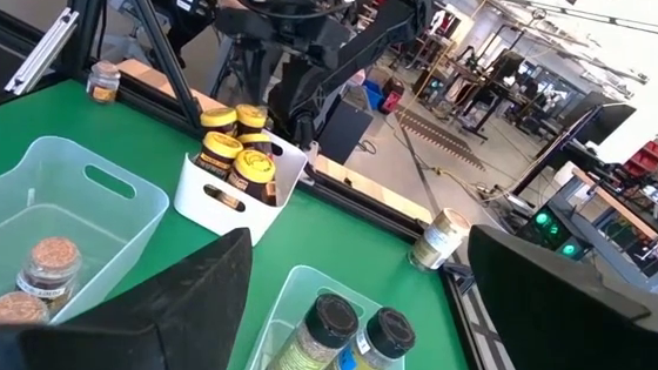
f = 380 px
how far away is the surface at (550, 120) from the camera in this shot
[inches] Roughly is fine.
Roughly 190 in
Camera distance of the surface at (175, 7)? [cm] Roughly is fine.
Roughly 190 cm
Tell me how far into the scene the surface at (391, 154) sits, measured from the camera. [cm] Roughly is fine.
Roughly 391 cm
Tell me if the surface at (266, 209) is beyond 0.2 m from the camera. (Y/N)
Y
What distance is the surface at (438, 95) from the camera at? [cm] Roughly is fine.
Roughly 522 cm
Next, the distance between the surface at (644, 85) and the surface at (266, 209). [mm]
Roughly 5359 mm
